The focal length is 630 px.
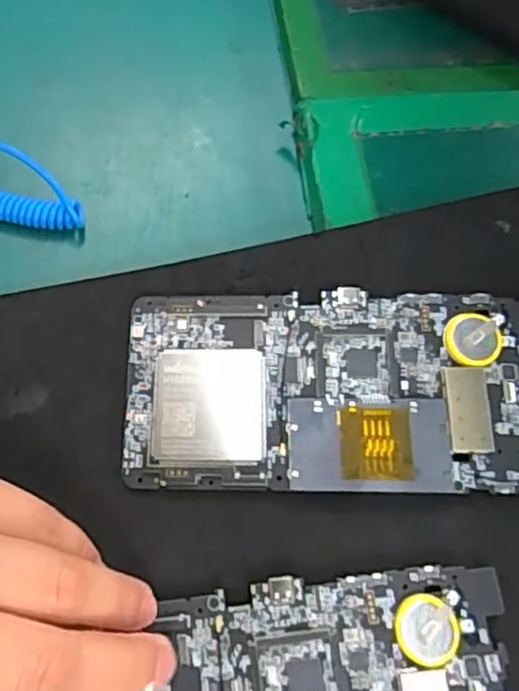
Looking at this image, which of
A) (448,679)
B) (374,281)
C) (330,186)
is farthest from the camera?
(330,186)

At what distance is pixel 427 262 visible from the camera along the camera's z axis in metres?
0.254

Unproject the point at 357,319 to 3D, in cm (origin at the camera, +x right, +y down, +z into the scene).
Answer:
(3.8, -1.1, 25.0)

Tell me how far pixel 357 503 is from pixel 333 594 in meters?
0.032

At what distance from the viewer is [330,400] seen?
0.803 ft

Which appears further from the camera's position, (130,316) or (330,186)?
(330,186)

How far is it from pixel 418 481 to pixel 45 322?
15.3 cm

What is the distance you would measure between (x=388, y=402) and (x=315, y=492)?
0.042 meters

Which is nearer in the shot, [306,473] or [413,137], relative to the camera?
[306,473]

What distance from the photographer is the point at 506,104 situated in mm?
302

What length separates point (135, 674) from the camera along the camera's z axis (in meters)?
0.200

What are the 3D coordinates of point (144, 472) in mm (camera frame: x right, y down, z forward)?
(-43, 45, 241)

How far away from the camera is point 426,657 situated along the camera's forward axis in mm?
225

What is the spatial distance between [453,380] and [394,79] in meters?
0.151

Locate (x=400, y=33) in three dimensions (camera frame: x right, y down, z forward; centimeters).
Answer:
(7.0, -15.5, 30.2)

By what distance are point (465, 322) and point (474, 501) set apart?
0.064 meters

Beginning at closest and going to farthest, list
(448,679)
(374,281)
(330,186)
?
(448,679) < (374,281) < (330,186)

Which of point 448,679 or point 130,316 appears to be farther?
point 130,316

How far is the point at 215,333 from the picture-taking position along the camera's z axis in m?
0.251

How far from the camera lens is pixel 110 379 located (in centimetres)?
24.9

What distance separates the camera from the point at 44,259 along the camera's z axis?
0.277m

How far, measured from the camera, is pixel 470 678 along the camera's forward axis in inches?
8.90

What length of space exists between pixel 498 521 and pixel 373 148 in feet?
0.527
